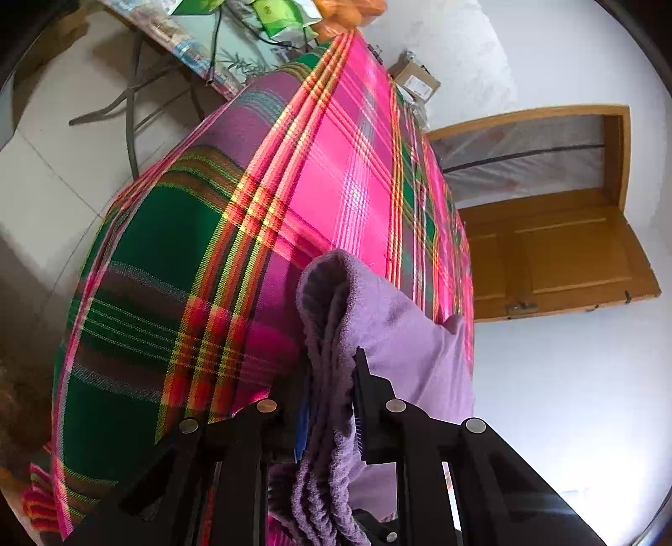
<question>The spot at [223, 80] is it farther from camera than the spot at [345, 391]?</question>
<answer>Yes</answer>
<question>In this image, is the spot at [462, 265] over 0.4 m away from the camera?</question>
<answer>Yes</answer>
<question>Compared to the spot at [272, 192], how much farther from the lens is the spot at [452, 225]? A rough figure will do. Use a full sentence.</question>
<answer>Depth-wise, the spot at [452, 225] exceeds the spot at [272, 192] by 0.44 m.</answer>
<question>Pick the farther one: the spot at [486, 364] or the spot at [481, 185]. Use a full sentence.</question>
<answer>Of the spot at [486, 364] and the spot at [481, 185], the one sitting further away is the spot at [481, 185].</answer>
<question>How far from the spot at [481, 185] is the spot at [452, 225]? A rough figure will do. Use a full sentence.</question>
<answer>Measured in 3D, the distance from the spot at [452, 225] to the spot at [481, 185] is 1.52 m.</answer>
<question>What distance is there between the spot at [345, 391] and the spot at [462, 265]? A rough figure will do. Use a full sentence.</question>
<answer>The real-world distance between the spot at [345, 391] and the spot at [462, 265] is approximately 0.61 m.</answer>
